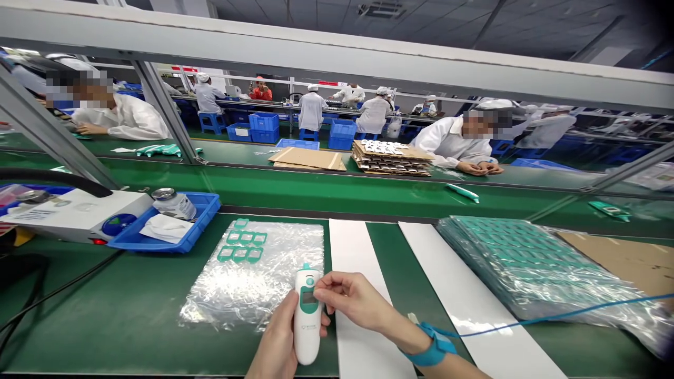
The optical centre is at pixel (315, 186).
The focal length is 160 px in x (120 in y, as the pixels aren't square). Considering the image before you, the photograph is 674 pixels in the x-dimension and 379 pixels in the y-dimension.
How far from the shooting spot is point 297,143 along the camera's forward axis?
1.76 m

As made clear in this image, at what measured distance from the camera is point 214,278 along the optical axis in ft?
1.03

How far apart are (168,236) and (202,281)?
172 millimetres

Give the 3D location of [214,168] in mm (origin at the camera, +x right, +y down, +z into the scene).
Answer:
(-481, -116, 786)

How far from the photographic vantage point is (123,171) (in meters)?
1.09

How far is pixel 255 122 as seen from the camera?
274.5cm

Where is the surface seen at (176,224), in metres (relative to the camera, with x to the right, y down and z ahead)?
(-0.344, 0.124, 0.409)

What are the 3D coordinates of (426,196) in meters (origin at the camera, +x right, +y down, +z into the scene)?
(0.831, 0.089, 1.220)

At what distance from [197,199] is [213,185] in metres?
0.45

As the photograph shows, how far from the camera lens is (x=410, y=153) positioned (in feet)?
2.72

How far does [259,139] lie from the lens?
10.402 ft

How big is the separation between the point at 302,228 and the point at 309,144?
151.5 centimetres

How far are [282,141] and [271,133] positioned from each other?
159.0 cm

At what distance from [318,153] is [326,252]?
76.3cm

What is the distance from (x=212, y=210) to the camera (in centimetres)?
45.6

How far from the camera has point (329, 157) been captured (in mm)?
933

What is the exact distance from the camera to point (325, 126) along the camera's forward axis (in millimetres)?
3425
